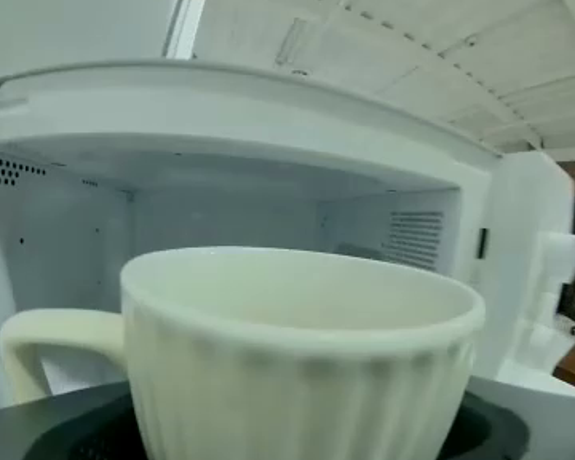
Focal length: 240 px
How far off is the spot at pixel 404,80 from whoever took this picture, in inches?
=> 105.8 in
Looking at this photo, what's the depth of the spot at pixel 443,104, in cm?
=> 299.6 cm
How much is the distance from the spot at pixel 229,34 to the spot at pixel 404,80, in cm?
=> 215.9 cm
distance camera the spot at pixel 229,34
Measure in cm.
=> 221.5 cm
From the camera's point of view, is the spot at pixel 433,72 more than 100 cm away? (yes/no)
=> Yes
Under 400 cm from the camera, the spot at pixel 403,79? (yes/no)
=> Yes
